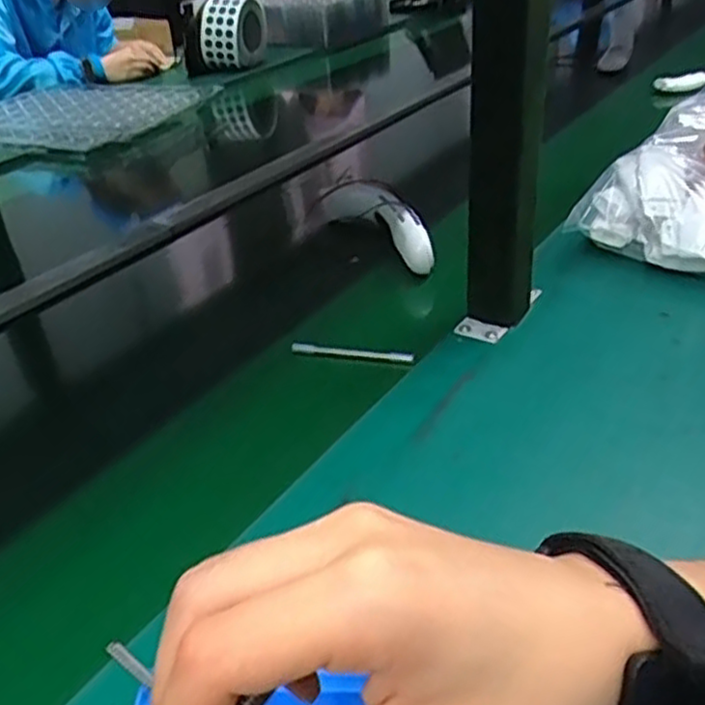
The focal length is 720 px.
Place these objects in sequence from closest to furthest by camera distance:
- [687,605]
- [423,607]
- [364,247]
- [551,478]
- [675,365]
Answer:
[423,607] → [687,605] → [551,478] → [675,365] → [364,247]

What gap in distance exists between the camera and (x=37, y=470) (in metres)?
1.23

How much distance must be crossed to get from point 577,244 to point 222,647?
2.079ft

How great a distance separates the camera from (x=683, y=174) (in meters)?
0.69

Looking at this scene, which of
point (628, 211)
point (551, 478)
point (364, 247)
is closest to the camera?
point (551, 478)

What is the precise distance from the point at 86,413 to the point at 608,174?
3.057ft

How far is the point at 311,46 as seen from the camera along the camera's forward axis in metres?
1.84

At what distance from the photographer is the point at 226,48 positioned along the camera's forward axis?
61.41 inches

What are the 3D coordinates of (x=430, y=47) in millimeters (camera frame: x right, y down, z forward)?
(235, -922, 2174)

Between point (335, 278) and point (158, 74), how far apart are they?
106.5cm

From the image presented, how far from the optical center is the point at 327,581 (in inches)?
6.14

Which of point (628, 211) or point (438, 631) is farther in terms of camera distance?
point (628, 211)

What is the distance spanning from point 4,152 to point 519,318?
38.17 inches

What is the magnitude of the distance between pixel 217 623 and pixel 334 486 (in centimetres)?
34.2

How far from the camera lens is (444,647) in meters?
0.16

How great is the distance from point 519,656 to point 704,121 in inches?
32.65

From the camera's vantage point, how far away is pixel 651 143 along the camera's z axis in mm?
724

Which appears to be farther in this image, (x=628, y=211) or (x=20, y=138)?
(x=20, y=138)

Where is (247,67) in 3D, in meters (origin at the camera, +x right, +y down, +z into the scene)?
(-0.235, -0.639, 1.609)

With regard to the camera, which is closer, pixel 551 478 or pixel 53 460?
pixel 551 478

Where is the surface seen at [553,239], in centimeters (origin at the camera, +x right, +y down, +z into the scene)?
(19.4, -10.8, 69.2)

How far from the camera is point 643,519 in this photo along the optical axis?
0.44 m

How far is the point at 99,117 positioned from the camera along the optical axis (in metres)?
1.27
